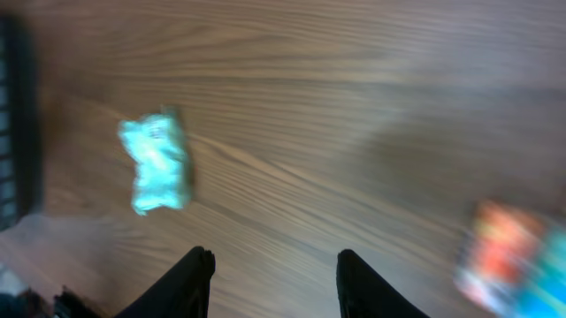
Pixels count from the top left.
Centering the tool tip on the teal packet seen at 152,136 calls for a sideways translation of 5.7in left.
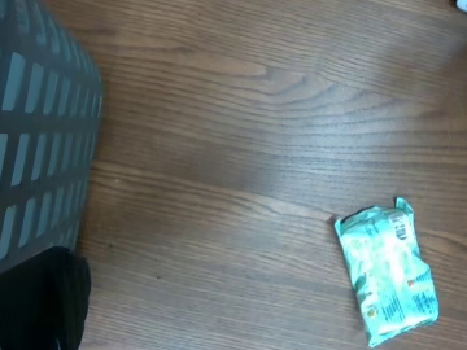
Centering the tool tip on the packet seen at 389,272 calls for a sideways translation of 3.8in right.
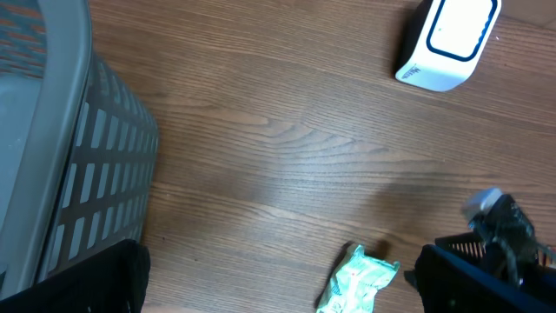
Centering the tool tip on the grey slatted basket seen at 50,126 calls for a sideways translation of 4.3in left.
